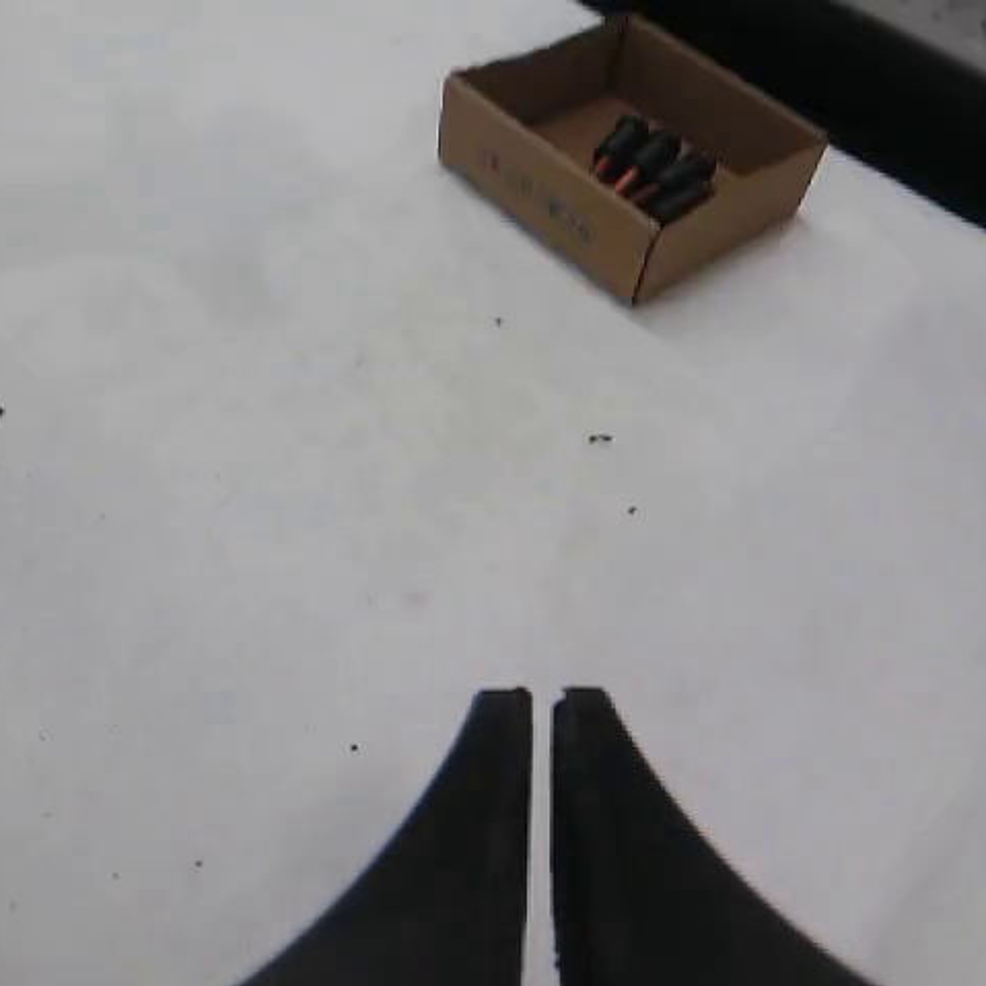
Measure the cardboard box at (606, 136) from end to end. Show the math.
Actual span: about 15.2 cm
Edges: (499, 62), (749, 235)
Span in pixels = sqrt((749 - 499)^2 + (235 - 62)^2) = 304 px
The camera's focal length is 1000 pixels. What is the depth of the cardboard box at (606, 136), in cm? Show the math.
Distance from the camera = focal length * actual span / span in pixels = 1000 * 15.2 / 304 = 50.0 cm
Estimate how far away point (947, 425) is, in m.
0.446
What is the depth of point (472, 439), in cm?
39.9
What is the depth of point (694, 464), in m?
0.410
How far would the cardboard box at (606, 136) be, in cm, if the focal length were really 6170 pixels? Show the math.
Distance from the camera = focal length * actual span / span in pixels = 6170 * 15.2 / 304 = 308.5 cm
